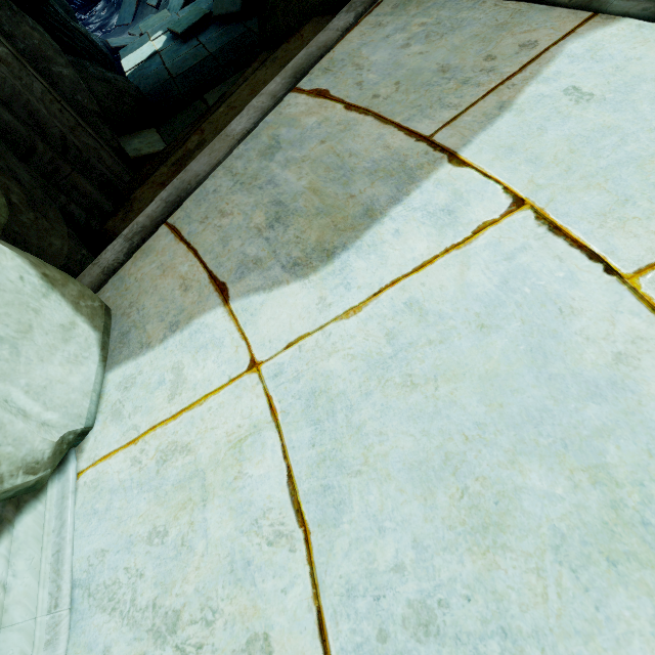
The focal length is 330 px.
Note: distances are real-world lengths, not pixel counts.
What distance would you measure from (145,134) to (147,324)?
170 inches

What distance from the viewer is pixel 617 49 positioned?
1725mm

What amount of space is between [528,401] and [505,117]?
1.53 meters

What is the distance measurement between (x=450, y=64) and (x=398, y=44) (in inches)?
21.6

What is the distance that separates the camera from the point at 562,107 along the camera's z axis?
65.4 inches

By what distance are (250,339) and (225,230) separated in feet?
2.69

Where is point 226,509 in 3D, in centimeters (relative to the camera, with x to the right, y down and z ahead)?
(-39, 70, 127)

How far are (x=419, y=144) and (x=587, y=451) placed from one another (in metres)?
1.67

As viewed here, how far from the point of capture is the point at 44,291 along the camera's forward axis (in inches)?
62.2

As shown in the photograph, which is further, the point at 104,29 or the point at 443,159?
the point at 104,29

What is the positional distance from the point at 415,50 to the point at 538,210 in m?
1.67

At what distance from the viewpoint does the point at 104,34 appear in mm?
9531

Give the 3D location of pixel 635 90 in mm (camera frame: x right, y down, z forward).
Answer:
(1479, -1140, 1575)

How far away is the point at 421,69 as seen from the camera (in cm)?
216

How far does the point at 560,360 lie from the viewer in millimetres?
1155

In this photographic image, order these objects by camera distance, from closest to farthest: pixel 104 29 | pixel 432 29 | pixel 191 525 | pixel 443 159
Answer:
pixel 191 525 → pixel 443 159 → pixel 432 29 → pixel 104 29

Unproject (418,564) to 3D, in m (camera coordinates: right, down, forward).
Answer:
(0.28, 0.74, 1.02)

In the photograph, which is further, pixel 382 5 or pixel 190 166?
pixel 382 5

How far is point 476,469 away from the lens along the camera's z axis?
42.8 inches

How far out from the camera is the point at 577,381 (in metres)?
1.11

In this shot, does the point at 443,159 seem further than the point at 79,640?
Yes

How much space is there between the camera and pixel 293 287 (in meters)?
1.66

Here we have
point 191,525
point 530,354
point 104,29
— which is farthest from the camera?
point 104,29
